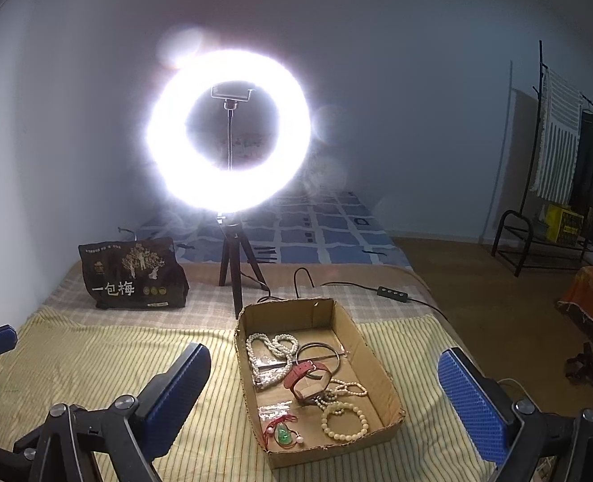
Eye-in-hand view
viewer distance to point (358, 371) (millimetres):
372
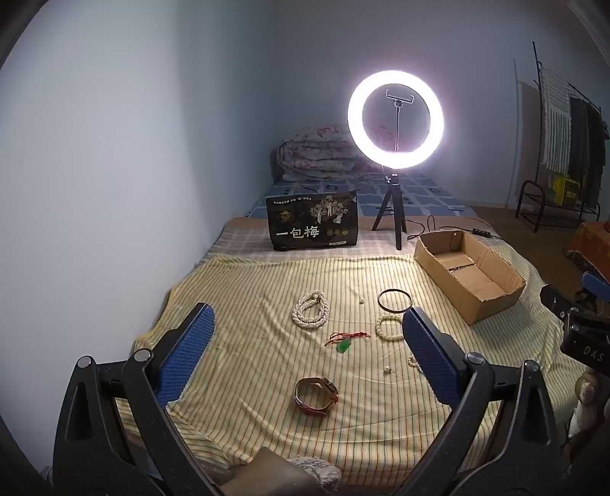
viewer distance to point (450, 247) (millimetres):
554
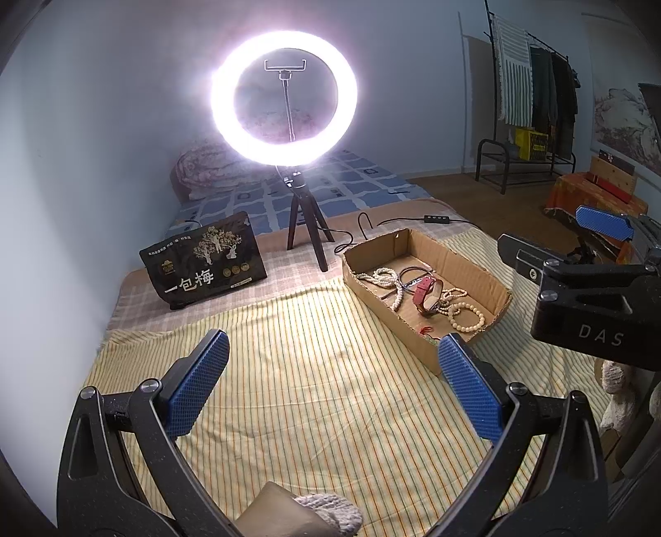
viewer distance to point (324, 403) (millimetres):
288
